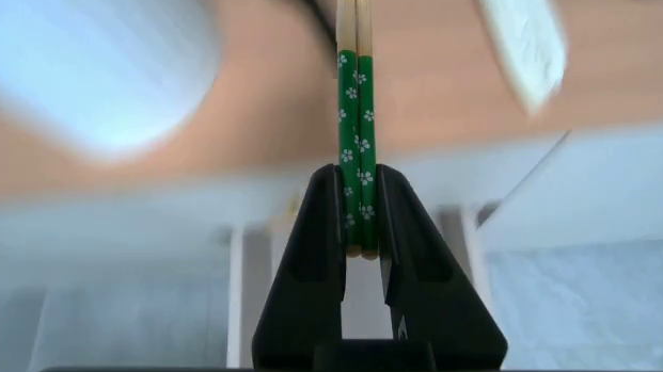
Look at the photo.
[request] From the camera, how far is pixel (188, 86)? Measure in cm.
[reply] About 25.1 cm
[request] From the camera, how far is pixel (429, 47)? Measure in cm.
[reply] About 25.1 cm
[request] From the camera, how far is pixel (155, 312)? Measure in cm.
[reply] About 101.6 cm
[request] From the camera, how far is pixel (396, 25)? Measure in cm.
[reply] About 26.3 cm
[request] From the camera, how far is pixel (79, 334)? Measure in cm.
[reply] About 104.7 cm
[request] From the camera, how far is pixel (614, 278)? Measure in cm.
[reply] About 79.4 cm
